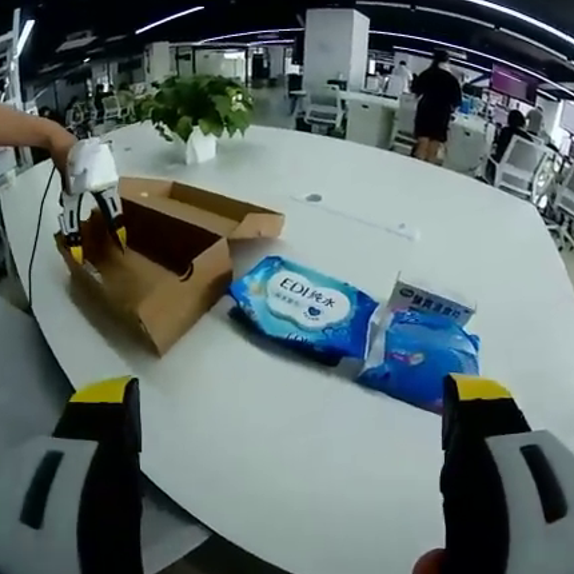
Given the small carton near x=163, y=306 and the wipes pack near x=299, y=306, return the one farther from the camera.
wipes pack
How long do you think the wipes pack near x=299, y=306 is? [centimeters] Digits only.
17.4
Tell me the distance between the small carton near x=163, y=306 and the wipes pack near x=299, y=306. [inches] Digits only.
6.3
